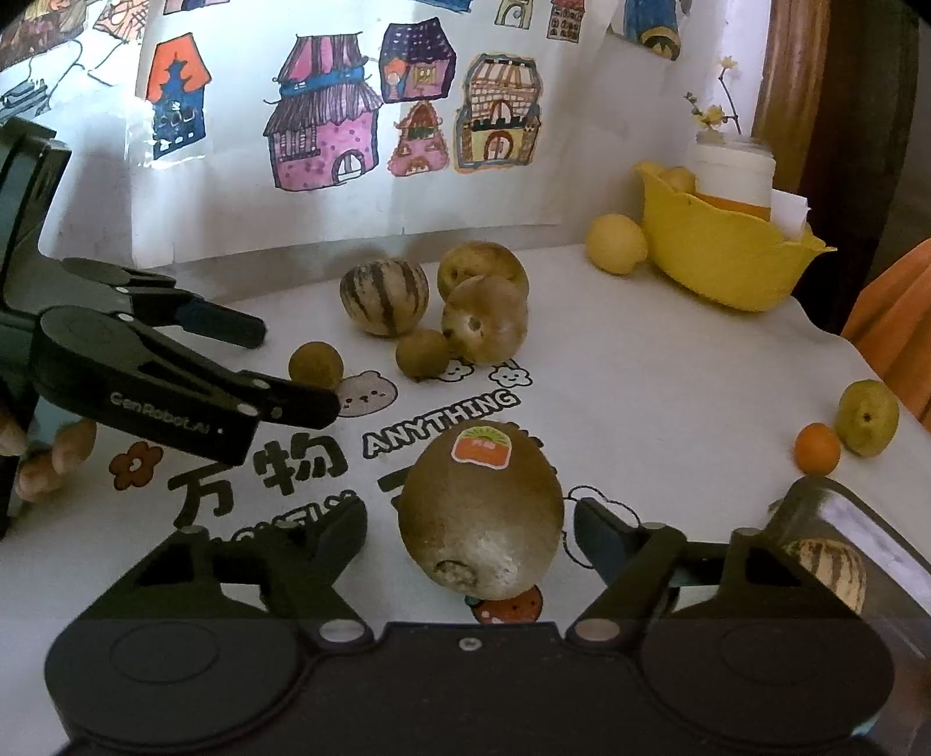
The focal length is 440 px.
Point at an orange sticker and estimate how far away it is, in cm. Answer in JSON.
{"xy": [482, 450], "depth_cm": 13.5}
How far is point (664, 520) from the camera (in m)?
0.179
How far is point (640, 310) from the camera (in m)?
0.332
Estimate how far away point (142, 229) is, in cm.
20.8
